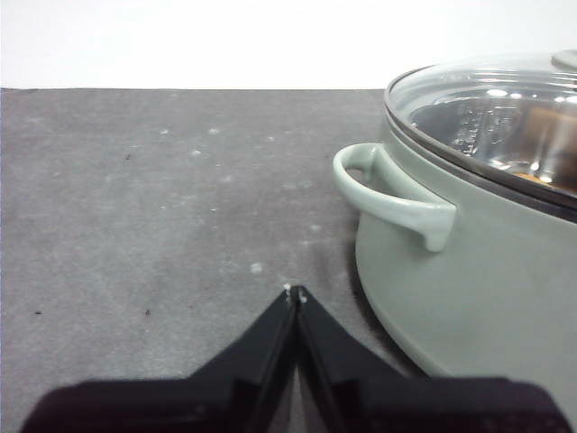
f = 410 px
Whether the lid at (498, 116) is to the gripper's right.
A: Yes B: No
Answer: A: Yes
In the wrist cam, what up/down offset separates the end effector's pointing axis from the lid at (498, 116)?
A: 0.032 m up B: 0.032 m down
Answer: A: 0.032 m up
